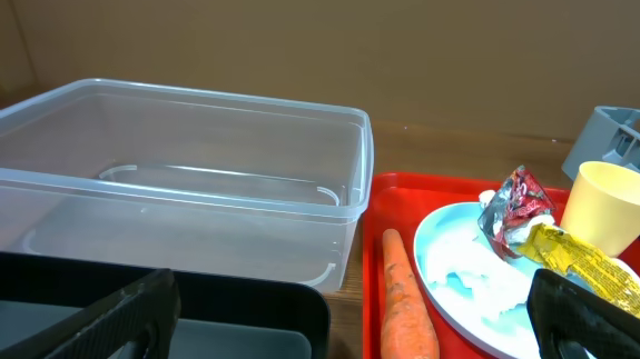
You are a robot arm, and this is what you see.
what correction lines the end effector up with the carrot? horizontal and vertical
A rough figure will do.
right 3 cm / down 13 cm

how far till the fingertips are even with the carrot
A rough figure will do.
8 cm

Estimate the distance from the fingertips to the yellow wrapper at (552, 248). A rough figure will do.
29 cm

